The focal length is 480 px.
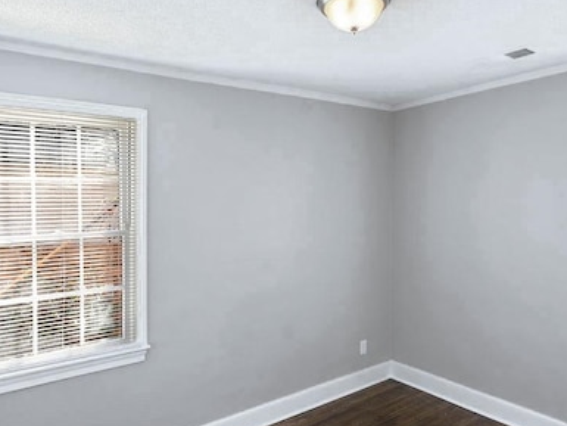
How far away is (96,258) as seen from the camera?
10.1 feet

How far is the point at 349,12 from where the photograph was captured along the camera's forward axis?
2.09 metres

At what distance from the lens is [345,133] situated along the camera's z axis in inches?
164

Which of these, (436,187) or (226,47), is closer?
(226,47)

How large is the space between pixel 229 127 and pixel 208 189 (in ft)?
1.54

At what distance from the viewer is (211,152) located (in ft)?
11.4

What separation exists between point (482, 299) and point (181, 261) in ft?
7.51

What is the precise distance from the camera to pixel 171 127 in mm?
3312

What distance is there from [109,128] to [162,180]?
0.42 m

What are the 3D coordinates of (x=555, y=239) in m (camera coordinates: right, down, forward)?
(1.88, 0.18, 3.15)

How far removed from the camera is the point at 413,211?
4267mm

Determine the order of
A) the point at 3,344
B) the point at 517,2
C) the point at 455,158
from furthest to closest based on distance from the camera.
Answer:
the point at 455,158, the point at 3,344, the point at 517,2

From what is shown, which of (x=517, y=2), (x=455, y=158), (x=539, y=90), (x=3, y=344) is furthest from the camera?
(x=455, y=158)

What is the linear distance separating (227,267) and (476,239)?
6.38 ft

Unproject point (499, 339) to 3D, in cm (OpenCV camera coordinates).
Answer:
(167, 97, 349)

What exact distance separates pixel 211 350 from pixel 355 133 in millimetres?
2158

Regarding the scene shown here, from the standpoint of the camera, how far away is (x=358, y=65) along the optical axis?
3202 millimetres

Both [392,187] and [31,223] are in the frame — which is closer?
[31,223]

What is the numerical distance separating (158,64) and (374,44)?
1.35 meters

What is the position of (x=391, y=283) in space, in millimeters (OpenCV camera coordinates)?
(1025, 672, 4462)

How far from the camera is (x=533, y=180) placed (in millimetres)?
3305

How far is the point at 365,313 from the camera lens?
428cm
